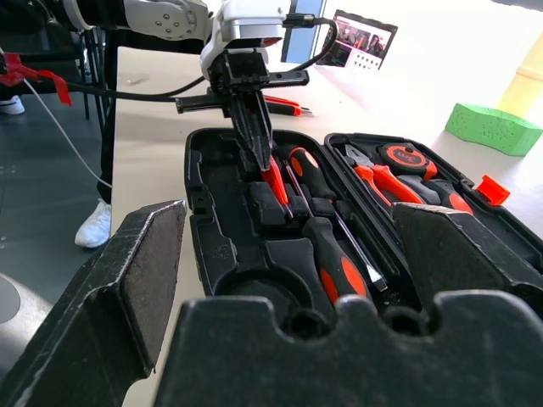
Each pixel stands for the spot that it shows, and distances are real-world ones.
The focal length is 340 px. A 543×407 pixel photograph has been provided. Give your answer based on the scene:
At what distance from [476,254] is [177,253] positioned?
0.236 ft

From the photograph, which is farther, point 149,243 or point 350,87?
point 350,87

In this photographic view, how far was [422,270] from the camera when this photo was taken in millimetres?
84

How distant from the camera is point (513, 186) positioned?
491 mm

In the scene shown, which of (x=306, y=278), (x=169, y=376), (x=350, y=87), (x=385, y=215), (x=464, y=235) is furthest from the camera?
(x=350, y=87)

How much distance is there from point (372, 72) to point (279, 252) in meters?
0.919

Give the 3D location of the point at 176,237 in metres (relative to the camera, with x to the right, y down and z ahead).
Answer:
(-0.025, 0.011, 0.095)

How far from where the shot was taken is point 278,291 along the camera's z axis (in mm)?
215

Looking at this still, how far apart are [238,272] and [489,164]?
1.702 ft

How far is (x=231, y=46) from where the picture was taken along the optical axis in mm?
286

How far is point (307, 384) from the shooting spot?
0.141 feet

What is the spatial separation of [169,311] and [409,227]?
0.067m

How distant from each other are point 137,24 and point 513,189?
0.543 meters

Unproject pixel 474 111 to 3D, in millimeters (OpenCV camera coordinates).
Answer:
(358, -150, 570)

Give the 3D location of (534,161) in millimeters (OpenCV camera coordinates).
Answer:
(478, -66, 590)

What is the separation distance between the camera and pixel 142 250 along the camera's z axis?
67 millimetres

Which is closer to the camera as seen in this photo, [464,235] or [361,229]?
[464,235]

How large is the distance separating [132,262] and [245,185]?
9.80 inches

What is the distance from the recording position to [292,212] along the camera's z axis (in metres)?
0.265

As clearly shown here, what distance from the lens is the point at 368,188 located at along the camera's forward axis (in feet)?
1.002

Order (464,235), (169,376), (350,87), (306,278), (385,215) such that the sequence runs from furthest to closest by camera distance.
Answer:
(350,87), (385,215), (306,278), (464,235), (169,376)

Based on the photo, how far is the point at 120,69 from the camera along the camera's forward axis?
1.930 feet

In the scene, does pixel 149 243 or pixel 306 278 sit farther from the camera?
pixel 306 278
